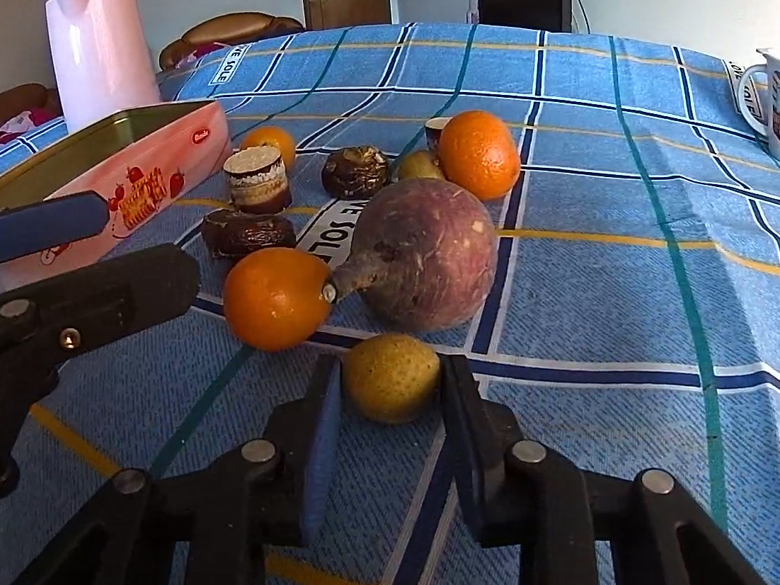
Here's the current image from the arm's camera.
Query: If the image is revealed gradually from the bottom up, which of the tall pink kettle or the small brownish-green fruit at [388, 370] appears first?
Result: the small brownish-green fruit
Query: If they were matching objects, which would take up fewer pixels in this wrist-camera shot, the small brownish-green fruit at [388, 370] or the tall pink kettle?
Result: the tall pink kettle
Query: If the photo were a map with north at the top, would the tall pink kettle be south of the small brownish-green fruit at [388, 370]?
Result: no
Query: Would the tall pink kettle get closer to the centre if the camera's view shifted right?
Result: no
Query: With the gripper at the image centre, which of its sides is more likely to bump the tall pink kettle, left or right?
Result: left
